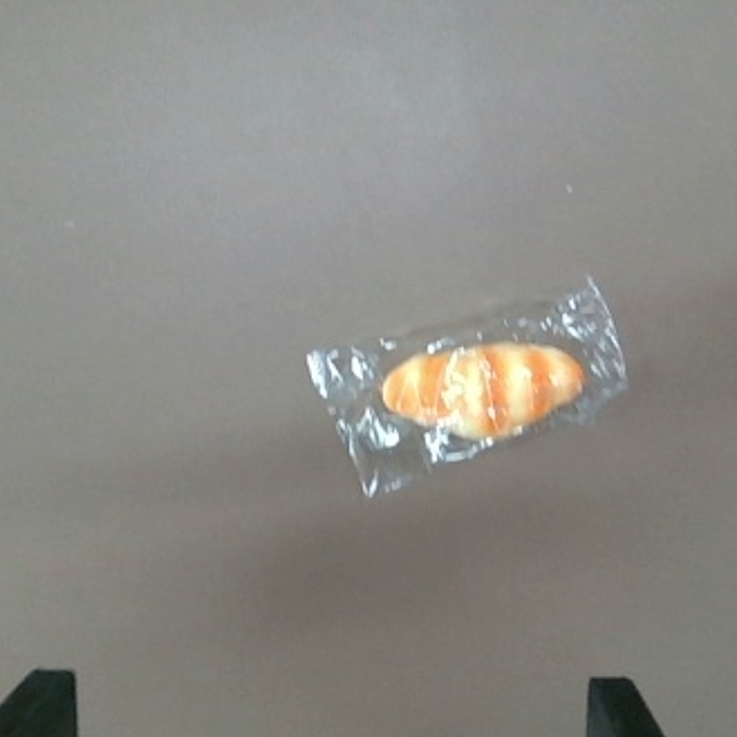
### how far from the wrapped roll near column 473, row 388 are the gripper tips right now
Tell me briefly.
The wrapped roll near column 473, row 388 is located 42.2 centimetres from the end effector's fingertips.

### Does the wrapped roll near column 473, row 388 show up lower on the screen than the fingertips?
No.

